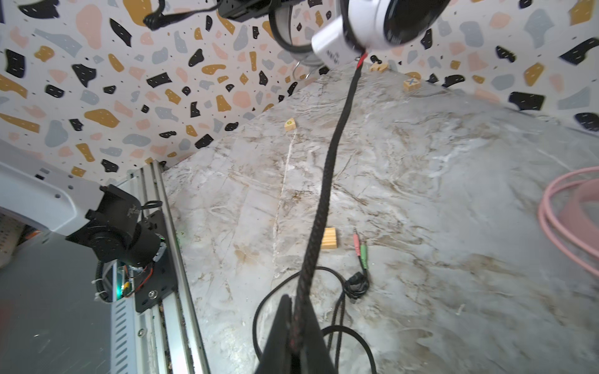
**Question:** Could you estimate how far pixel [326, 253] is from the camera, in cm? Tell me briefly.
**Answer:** From the lens, pixel [326, 253] is about 34.4 cm away.

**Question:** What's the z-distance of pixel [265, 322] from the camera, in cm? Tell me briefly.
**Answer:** Pixel [265, 322] lies at roughly 30.5 cm from the camera.

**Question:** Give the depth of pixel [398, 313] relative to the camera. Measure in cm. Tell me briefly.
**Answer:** Pixel [398, 313] is at a depth of 27.6 cm.

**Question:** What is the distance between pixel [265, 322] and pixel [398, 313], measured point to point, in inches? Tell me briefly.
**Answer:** The actual distance between pixel [265, 322] and pixel [398, 313] is close to 7.2 in.

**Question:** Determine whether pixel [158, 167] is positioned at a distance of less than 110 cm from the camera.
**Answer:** Yep

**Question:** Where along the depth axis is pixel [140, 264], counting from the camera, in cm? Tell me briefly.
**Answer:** From the viewpoint of this photo, pixel [140, 264] is 38.2 cm away.

